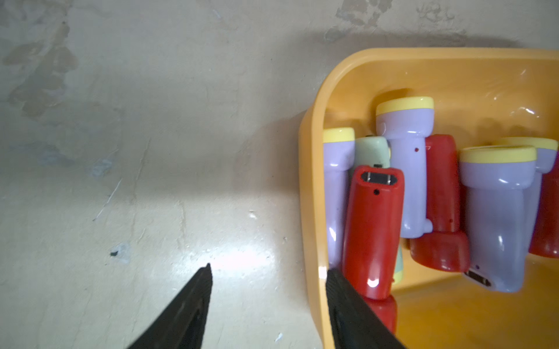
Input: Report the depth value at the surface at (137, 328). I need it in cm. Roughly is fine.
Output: Roughly 17 centimetres
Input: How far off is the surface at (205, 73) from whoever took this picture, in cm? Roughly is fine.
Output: Roughly 18 centimetres
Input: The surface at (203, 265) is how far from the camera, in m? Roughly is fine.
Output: Roughly 0.18 metres
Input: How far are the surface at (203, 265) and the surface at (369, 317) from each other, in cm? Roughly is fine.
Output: Roughly 16 centimetres
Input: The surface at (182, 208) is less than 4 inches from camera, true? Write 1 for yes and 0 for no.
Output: 0
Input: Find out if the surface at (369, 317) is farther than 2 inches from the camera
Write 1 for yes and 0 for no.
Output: 1
